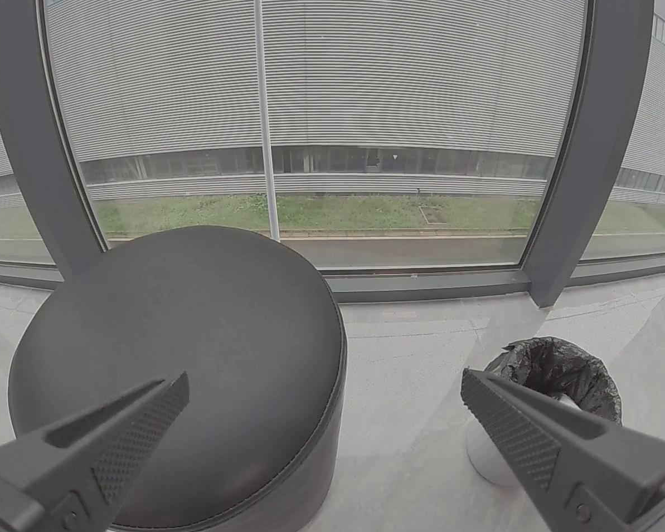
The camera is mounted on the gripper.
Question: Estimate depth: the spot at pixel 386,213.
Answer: 30.8 inches

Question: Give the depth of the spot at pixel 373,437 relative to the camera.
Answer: 21.9 inches

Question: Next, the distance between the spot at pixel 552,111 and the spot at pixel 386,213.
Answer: 21.6 inches

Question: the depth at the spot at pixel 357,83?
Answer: 22.3 inches

